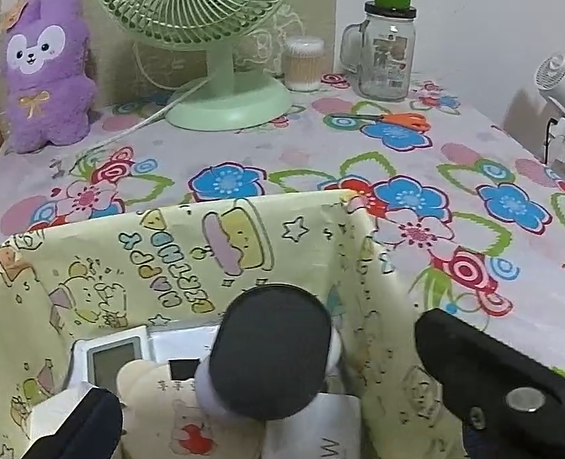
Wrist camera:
Input: Give me the depth of the spot at pixel (272, 326). (Unit: mm) Roughly is fine. Return JSON.
Output: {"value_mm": 198}
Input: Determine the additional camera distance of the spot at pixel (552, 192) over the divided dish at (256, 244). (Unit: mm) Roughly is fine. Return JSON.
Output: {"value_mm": null}
Input: Camera distance of the pale yellow cartoon-print fabric bin at (178, 263) in mm? Roughly is fine. Return JSON.
Output: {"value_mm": 219}
Input: Identify whichever of the spot at pixel (553, 61) and the spot at pixel (41, 236) lies farther from the camera. Return JSON.
Output: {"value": "spot at pixel (553, 61)"}
Input: Where in the image do you see a screen, and how far from the camera (in mm)? Return JSON.
Output: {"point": [108, 360], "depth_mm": 216}
Input: distance from the round cream bear-print case at (185, 437) to the spot at pixel (186, 416) in mm? Roughly is fine. Return JSON.
Output: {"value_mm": 12}
